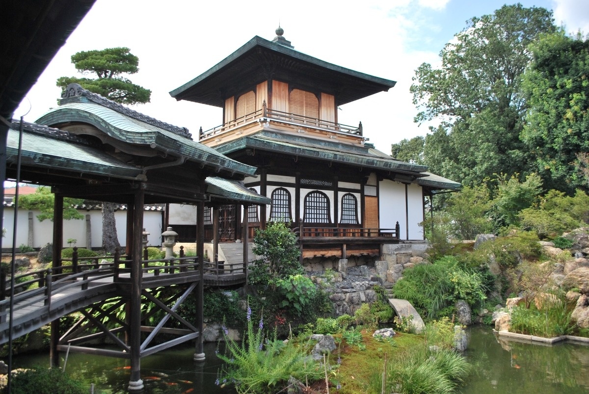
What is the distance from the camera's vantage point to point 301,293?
41.3 ft

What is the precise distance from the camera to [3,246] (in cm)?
2144

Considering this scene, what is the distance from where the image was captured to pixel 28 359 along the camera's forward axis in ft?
35.8

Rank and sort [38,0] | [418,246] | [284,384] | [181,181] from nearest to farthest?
1. [38,0]
2. [284,384]
3. [181,181]
4. [418,246]

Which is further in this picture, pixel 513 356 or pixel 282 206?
pixel 282 206

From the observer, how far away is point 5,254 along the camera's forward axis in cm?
1917

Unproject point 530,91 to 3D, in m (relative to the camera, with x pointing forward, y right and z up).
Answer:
(26.11, 14.69, 6.60)

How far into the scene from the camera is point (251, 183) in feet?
55.0

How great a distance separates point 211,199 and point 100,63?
40.5ft

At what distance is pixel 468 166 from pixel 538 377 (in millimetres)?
22850

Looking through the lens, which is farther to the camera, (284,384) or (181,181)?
(181,181)

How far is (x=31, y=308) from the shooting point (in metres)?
6.99

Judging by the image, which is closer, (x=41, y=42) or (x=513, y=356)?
(x=41, y=42)

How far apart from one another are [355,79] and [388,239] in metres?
7.72

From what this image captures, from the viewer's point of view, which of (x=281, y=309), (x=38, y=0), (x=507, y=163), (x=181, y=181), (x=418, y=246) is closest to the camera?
(x=38, y=0)

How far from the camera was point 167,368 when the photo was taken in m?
10.2

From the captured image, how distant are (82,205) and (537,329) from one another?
2075 centimetres

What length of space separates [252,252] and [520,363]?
338 inches

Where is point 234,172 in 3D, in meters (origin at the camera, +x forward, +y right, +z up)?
(11.23, -1.60, 0.66)

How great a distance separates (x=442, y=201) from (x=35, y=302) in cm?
3177

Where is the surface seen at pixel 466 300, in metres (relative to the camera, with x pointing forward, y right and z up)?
(15.55, 6.36, -3.82)

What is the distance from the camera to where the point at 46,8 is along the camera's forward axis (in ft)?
8.77

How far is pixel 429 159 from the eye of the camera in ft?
109
